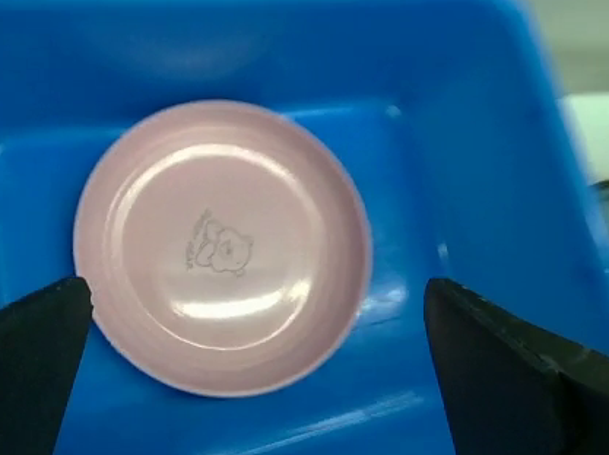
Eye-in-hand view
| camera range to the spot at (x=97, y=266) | 35.6 cm. |
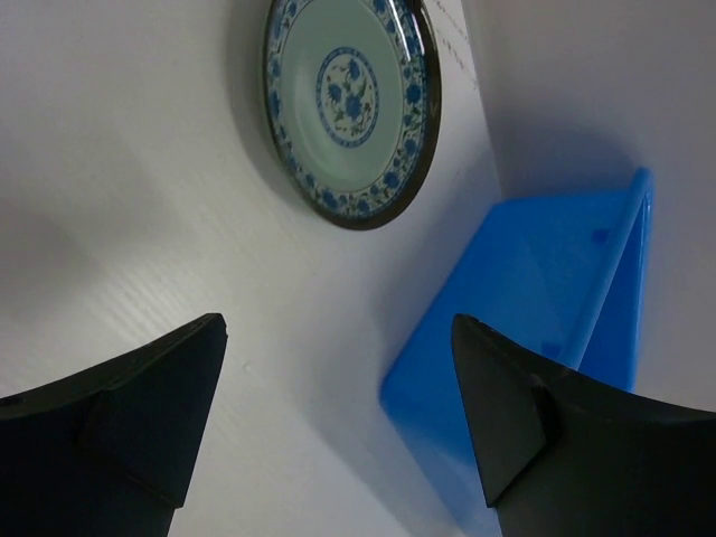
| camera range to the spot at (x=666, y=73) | 31.7 cm. |
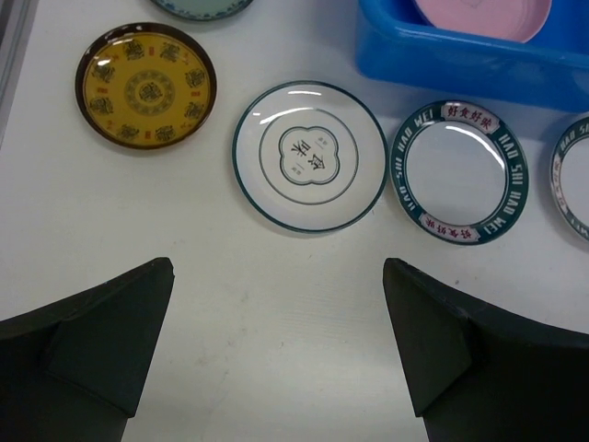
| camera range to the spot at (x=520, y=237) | 44.5 cm. |
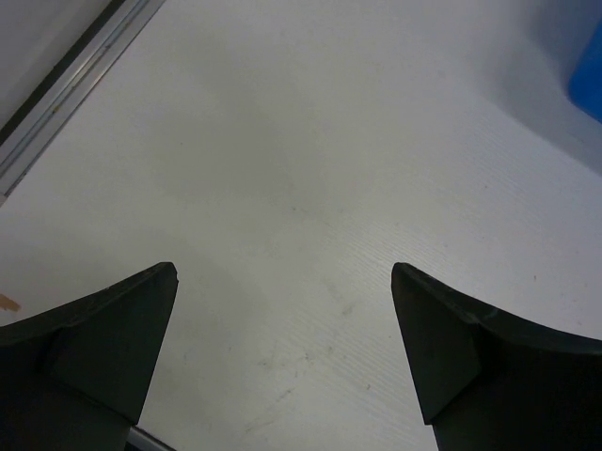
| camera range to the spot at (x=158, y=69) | 31.6 cm. |
